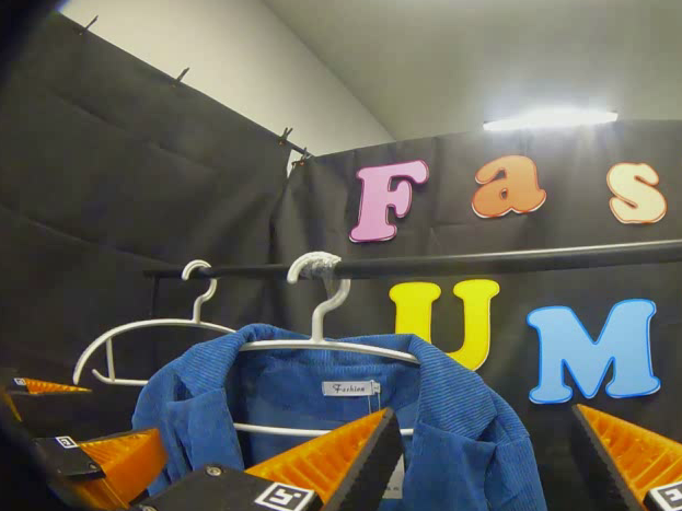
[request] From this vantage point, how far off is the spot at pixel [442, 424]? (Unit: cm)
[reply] 25.9
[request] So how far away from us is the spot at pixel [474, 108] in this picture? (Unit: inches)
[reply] 93.7
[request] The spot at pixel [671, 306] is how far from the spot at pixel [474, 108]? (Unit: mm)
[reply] 2330
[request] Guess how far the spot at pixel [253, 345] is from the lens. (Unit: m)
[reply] 0.300
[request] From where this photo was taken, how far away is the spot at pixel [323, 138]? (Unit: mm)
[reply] 2245
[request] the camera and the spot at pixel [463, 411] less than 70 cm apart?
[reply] Yes.
